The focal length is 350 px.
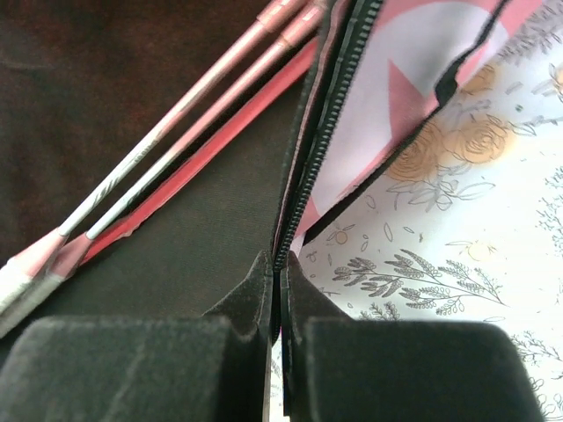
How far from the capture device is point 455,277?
0.21 metres

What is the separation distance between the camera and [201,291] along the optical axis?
0.23 meters

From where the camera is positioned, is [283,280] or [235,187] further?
[235,187]

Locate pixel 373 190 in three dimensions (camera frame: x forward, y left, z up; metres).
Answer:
(0.243, -0.064, 0.017)

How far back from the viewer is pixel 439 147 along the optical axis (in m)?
0.22

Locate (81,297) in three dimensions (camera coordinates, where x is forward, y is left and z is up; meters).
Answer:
(0.252, 0.148, -0.061)

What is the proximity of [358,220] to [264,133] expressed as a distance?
0.294 ft

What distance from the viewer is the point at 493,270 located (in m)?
0.20

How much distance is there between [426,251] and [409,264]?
0.54 inches

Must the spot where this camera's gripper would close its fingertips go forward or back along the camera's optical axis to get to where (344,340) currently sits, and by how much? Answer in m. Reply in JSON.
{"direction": "back", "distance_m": 0.117}

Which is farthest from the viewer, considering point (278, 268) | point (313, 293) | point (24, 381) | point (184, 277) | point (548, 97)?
point (184, 277)

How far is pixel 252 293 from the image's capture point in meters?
0.10

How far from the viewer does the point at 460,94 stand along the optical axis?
0.22 metres

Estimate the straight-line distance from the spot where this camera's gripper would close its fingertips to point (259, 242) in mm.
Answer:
77

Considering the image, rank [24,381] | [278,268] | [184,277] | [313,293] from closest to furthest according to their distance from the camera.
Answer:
[24,381] < [313,293] < [278,268] < [184,277]

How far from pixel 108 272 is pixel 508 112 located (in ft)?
0.93

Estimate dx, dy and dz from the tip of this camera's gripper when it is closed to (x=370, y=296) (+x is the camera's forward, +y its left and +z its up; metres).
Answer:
(0.087, -0.062, -0.037)

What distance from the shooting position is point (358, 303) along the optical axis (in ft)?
0.79

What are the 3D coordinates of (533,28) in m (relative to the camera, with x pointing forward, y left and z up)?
(0.197, -0.145, 0.107)

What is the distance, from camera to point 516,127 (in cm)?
19.7

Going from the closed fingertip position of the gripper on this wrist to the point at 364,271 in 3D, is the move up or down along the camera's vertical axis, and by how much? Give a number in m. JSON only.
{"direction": "down", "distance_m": 0.020}

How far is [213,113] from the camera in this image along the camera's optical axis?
0.705 feet

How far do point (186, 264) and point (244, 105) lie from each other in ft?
0.37

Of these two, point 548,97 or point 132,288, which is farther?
point 132,288

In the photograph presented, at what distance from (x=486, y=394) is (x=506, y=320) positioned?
0.655 feet

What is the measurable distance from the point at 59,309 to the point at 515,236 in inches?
12.21
